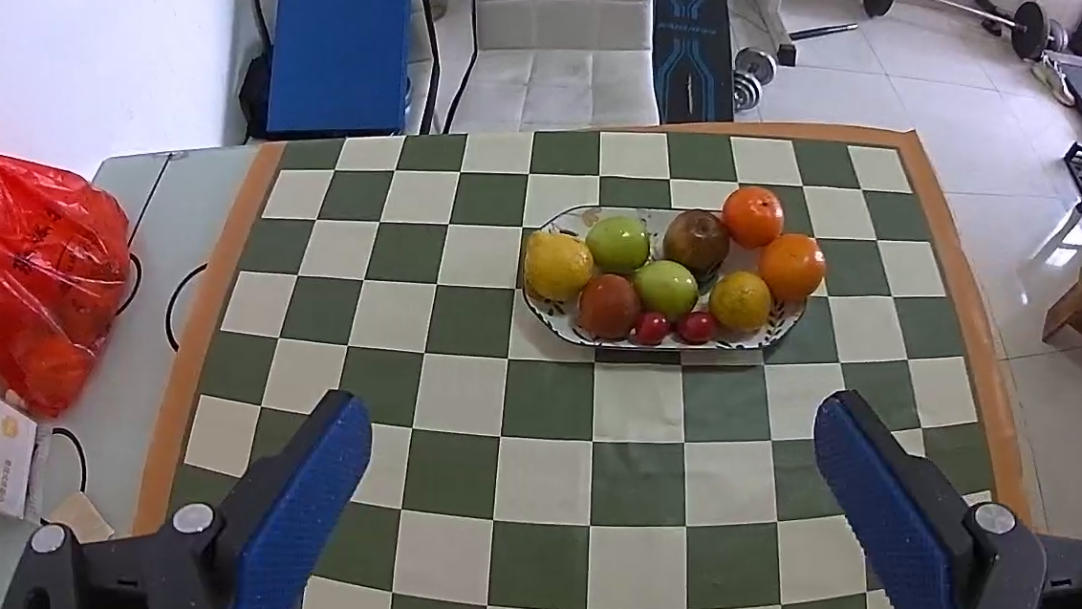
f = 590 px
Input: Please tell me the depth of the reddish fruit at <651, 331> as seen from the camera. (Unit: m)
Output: 0.503 meters.
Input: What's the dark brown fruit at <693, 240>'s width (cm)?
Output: 6.0 centimeters.
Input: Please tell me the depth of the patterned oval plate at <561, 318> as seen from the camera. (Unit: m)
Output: 0.534 meters.
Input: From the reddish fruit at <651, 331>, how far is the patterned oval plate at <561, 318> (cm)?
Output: 8.5 centimeters.
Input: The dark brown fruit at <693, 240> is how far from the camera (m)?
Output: 0.537 meters.
